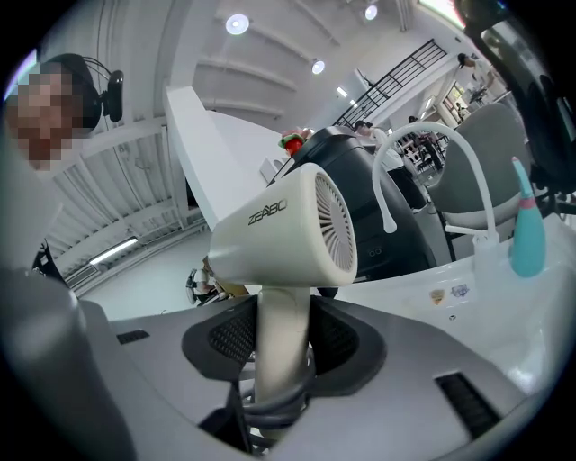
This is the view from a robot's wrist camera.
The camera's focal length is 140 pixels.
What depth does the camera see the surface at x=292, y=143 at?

The photo places the surface at x=292, y=143 at a depth of 0.50 meters.

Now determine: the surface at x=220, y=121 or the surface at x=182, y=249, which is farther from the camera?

Seen from the camera, of the surface at x=220, y=121 and the surface at x=182, y=249 the further one is the surface at x=182, y=249.

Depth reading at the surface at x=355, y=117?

The range from the camera to the surface at x=355, y=117 is 4.09 meters.

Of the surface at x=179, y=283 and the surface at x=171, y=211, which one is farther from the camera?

In this photo, of the surface at x=171, y=211 and the surface at x=179, y=283, the more distant one is the surface at x=179, y=283.

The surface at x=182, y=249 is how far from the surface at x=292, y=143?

A string stretched from the surface at x=292, y=143 to the surface at x=182, y=249 would measure 4.28 meters.

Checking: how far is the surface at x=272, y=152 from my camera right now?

The distance from the camera to the surface at x=272, y=152 comes out to 2.34 meters.

